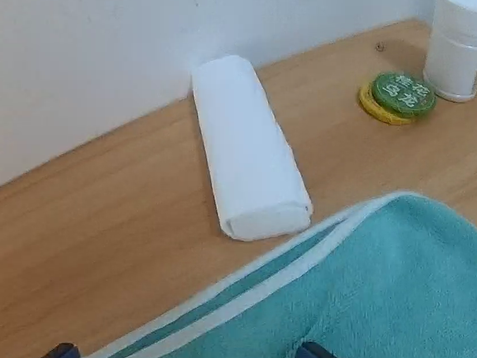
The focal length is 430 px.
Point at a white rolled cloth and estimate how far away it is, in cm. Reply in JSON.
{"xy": [252, 149], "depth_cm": 21.2}
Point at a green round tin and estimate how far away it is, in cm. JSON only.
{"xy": [399, 97], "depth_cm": 23.2}
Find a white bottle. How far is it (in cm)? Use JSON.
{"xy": [459, 40], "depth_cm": 21.6}
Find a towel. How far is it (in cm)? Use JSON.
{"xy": [390, 311], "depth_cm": 16.7}
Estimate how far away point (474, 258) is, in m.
0.17
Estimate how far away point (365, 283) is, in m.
0.17
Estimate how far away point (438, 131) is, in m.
0.23
